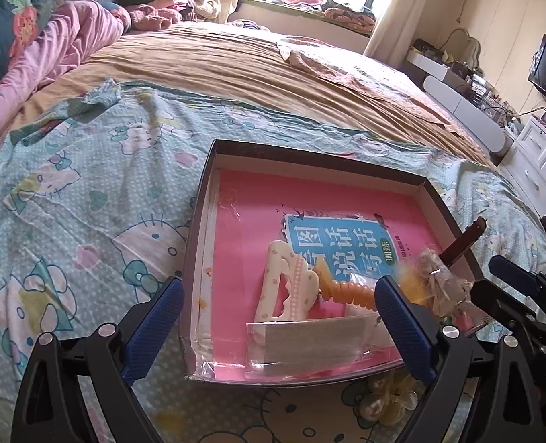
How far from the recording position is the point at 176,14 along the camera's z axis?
3.364ft

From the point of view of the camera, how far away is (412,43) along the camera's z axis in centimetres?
189.7

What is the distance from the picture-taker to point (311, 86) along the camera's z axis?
559 mm

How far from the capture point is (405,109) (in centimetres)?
64.4

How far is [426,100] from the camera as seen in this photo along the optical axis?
2.947 ft

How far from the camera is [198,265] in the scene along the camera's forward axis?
17.9 cm

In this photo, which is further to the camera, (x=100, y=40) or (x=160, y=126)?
(x=100, y=40)

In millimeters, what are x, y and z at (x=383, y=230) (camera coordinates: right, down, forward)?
(124, 11, 260)

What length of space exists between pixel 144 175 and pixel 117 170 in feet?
0.143

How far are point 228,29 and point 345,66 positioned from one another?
0.713 m

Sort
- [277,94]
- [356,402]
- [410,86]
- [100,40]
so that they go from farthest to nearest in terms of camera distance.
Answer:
[410,86] → [100,40] → [277,94] → [356,402]

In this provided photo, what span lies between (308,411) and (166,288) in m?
0.128

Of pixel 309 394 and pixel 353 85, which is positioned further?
pixel 353 85

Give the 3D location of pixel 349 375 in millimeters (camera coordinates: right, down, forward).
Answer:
(45, 92, 121)

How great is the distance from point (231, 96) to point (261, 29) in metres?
2.153

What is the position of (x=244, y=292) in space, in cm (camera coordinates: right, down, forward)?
(-2.2, 5.5, 18.4)

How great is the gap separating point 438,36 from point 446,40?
0.123 meters

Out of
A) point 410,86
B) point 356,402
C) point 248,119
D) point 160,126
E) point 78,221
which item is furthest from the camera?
point 410,86

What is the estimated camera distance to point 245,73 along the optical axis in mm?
530

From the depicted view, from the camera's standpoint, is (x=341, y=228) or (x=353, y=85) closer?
(x=341, y=228)

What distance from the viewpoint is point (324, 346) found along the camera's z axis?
0.141 meters

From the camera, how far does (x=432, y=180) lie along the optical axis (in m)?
0.372

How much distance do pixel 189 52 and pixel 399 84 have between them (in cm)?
97.6
